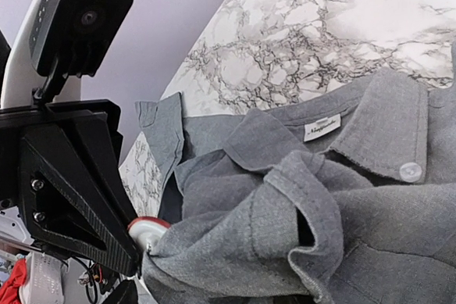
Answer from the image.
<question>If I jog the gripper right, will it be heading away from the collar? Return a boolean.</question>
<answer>false</answer>
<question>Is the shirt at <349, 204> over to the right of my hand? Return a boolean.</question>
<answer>true</answer>
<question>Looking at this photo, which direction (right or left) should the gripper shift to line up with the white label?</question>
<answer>right</answer>
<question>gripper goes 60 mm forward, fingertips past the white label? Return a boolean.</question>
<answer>false</answer>
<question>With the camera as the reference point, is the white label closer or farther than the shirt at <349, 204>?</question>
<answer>farther</answer>
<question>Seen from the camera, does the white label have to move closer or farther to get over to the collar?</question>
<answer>closer</answer>
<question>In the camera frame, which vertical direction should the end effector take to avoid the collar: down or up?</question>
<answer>down</answer>
